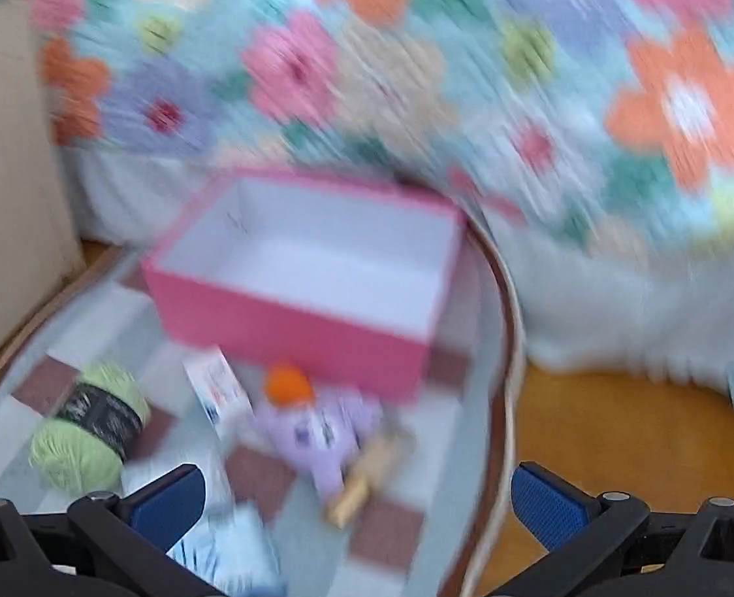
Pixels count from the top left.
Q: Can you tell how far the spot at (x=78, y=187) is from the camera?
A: 60.1 cm
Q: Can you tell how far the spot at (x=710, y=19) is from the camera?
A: 33.4 cm
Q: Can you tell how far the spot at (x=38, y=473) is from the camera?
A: 36.7 cm
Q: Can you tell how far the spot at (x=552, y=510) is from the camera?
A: 10.1 cm
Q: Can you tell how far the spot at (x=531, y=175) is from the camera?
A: 46.6 cm
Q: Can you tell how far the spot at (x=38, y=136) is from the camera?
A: 46.6 cm
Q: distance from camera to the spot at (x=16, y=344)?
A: 48.5 cm
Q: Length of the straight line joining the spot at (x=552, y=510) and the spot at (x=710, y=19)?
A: 50.5 cm
